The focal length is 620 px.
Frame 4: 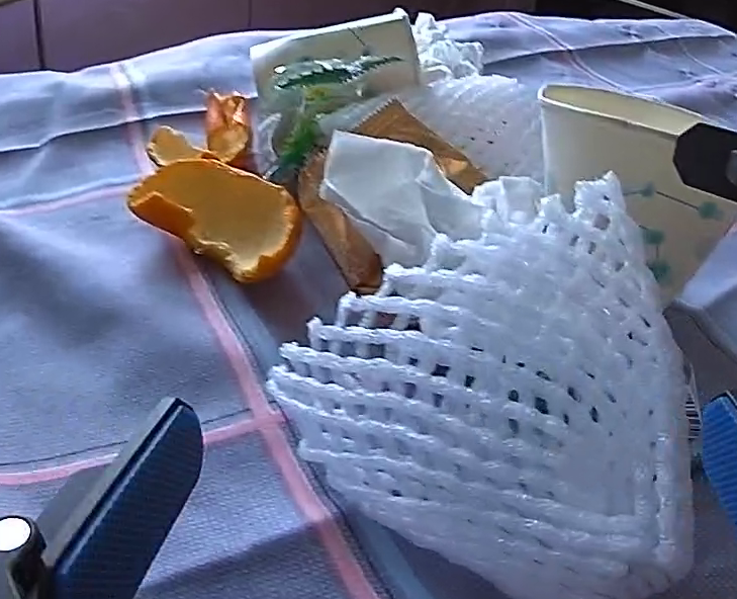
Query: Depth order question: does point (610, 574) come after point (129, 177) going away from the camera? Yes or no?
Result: No
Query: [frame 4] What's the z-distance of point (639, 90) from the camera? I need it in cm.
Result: About 44.3 centimeters.
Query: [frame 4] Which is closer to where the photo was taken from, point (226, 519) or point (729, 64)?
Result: Closer: point (226, 519)
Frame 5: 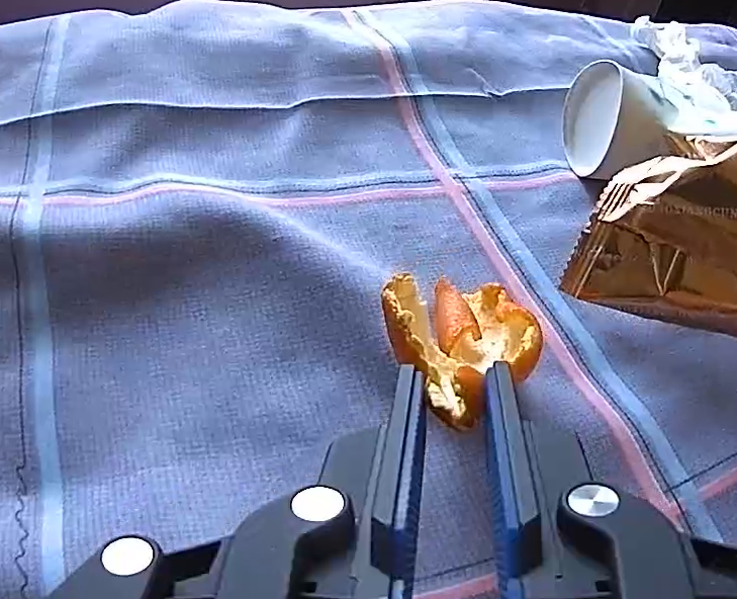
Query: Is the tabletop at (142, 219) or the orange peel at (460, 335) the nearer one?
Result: Should be the orange peel.
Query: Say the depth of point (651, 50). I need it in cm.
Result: 36.3 centimeters or so.
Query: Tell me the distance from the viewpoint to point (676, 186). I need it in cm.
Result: 17.7 centimeters from the camera.
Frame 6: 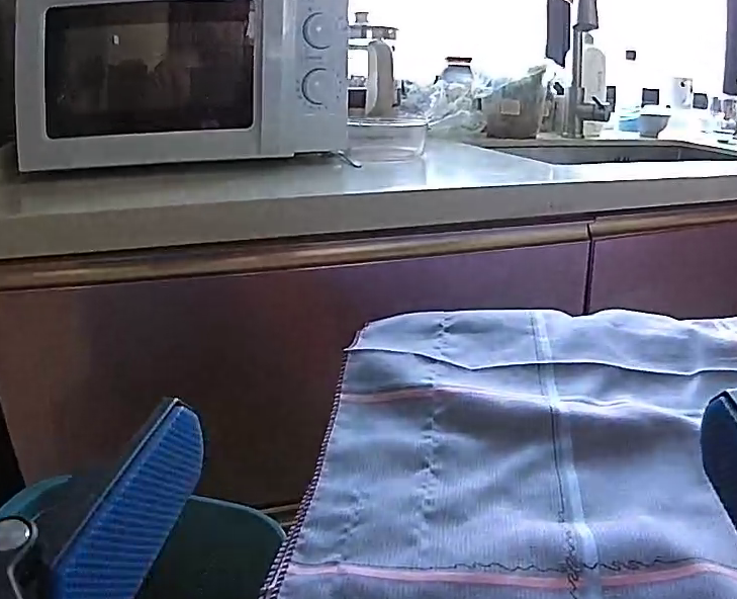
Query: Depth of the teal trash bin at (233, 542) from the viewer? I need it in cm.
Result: 36.1 centimeters, roughly.
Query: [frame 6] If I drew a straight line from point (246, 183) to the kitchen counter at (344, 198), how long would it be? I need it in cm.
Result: 12.2 centimeters
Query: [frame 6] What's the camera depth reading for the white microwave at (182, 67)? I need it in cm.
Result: It's roughly 71.4 centimeters from the lens.
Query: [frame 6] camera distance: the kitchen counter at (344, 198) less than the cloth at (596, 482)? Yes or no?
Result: No
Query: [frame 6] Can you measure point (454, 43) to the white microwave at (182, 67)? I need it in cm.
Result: About 79.8 centimeters apart.
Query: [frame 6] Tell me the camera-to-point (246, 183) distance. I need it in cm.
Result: 67.2 centimeters or so.
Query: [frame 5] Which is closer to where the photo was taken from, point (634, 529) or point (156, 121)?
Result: Point (634, 529) is in front.
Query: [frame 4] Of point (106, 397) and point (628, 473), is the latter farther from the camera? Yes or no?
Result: No
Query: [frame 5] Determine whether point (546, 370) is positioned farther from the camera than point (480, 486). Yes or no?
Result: Yes
